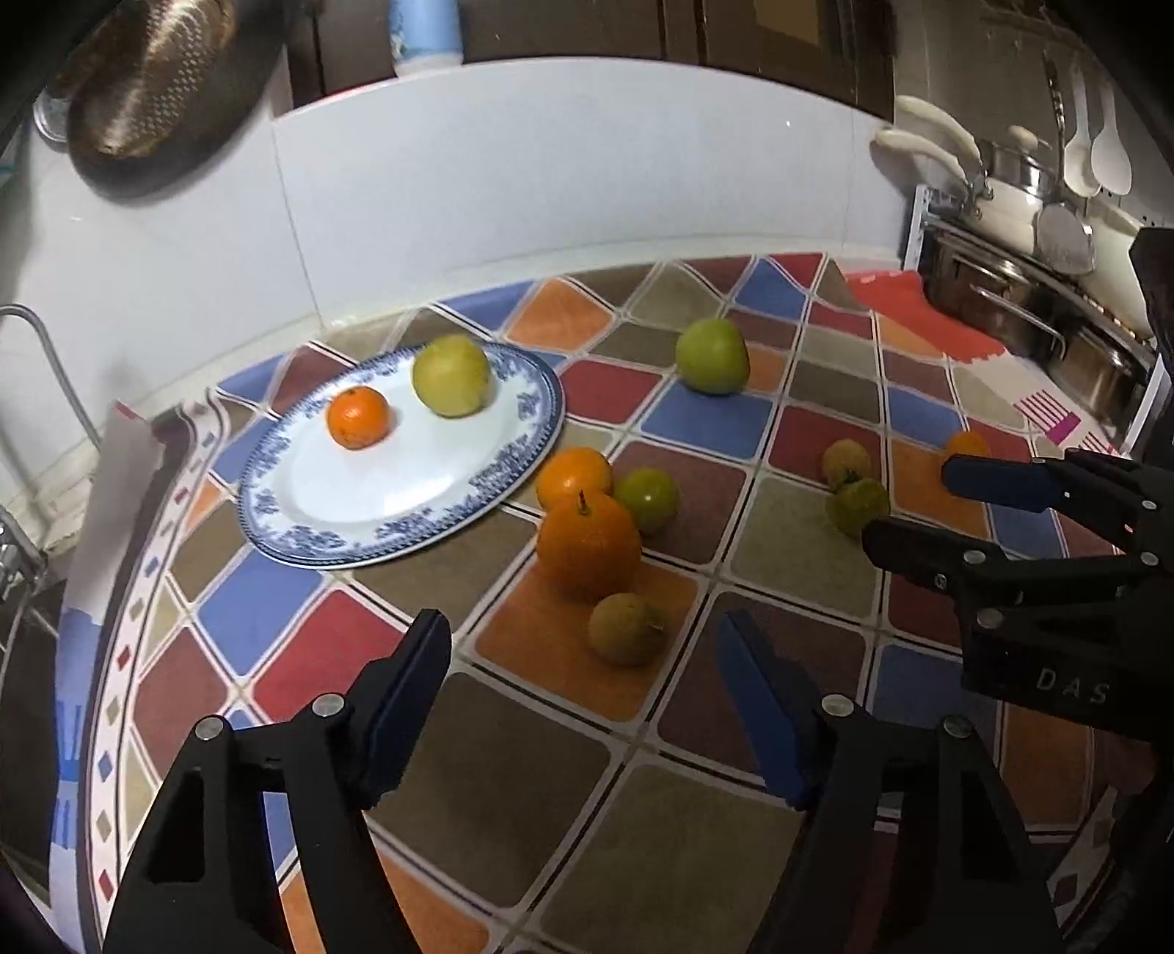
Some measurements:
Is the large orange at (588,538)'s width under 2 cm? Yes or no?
no
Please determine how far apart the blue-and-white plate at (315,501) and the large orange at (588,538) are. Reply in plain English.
Around 16.9 cm, point to point.
